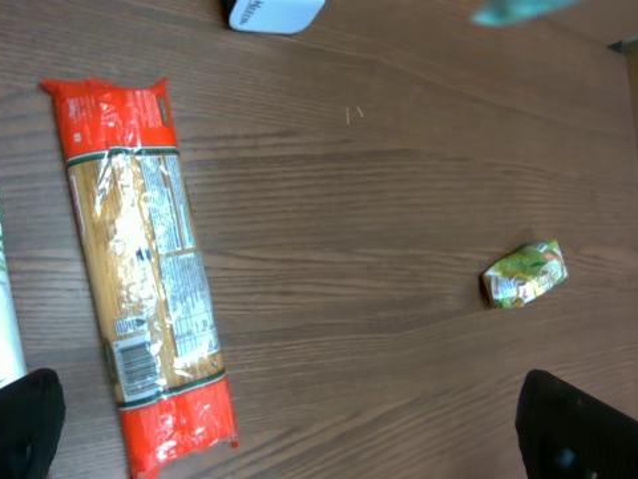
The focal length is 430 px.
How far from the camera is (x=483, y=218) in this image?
1.899 feet

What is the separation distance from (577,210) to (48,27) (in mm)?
738

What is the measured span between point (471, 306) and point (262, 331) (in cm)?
28.5

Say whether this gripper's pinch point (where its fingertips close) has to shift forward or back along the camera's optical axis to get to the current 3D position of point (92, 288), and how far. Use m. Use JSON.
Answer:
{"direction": "forward", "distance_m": 0.205}

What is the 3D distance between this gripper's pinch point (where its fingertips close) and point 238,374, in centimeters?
29.4

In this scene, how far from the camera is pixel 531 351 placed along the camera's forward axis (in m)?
0.602

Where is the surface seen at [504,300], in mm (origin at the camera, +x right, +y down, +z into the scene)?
(225, 74, 546)

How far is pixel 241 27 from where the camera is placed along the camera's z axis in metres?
0.400

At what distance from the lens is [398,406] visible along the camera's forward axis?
0.464 m

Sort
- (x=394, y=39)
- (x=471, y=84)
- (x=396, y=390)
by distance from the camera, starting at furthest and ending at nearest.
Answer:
1. (x=471, y=84)
2. (x=394, y=39)
3. (x=396, y=390)

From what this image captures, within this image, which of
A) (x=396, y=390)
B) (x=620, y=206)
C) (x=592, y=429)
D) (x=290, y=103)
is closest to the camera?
(x=592, y=429)

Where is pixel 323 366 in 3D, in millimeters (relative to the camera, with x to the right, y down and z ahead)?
(4, 123, 419)

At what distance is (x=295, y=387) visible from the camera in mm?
400

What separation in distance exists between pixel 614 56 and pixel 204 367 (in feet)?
3.066

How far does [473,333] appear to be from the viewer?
54.4cm

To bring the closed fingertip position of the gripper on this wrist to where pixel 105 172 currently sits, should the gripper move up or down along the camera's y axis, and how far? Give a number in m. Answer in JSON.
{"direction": "up", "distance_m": 0.082}

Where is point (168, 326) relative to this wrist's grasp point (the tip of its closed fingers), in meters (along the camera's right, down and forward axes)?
(-0.103, 0.030, 0.216)

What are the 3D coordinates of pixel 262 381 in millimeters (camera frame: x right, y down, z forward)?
(-51, 126, 382)

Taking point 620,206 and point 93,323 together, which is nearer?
point 93,323

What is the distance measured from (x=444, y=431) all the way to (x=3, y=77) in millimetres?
539

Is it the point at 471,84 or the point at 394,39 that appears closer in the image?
the point at 394,39

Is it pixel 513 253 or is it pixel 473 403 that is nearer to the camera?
pixel 473 403

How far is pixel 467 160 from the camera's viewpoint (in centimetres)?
57.4

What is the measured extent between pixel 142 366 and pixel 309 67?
32.9 centimetres

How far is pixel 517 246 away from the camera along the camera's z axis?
2.013ft

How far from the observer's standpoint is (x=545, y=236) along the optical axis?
2.142 feet

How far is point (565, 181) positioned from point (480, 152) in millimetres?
201
